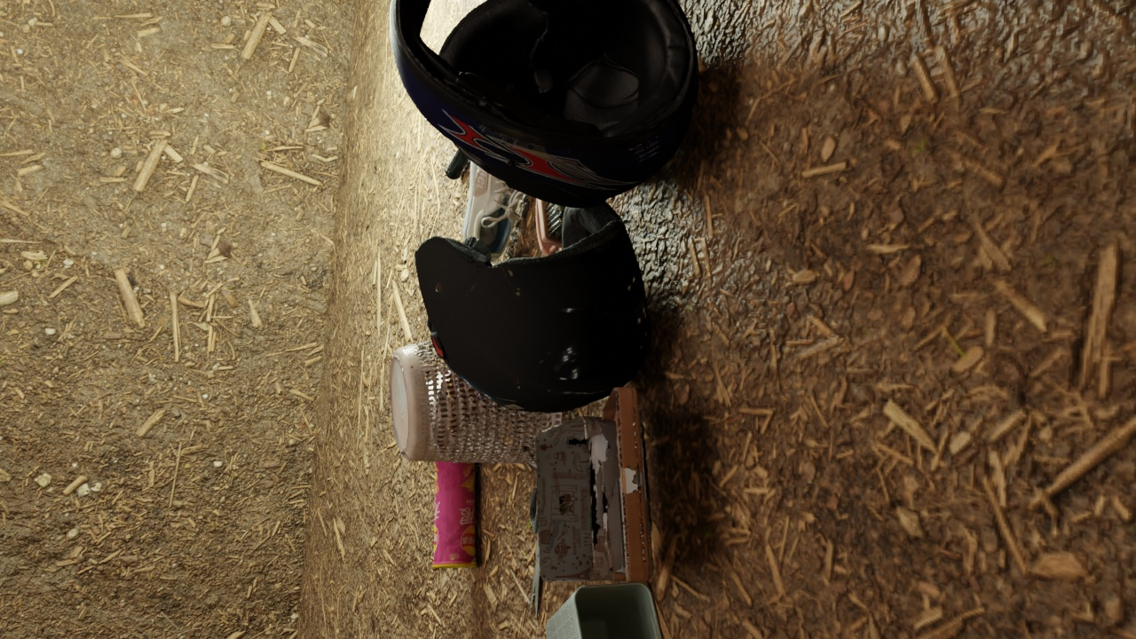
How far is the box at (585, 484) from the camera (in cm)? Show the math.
Edges: (618, 387), (618, 581)
Actual size parallel to the image plane ≈ 20.2 cm
Size in pixels = 581 − 387 = 194 px
Focal length ≈ 810 px
Depth = focal length × actual size ÷ size in pixels = 810 × 20.2 ÷ 194 = 84.3 cm
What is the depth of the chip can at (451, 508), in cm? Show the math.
Edges: (454, 463), (454, 567)
Actual size parallel to the image plane ≈ 17.3 cm
Size in pixels = 567 − 463 = 104 px
Depth = focal length × actual size ÷ size in pixels = 810 × 17.3 ÷ 104 = 134.7 cm
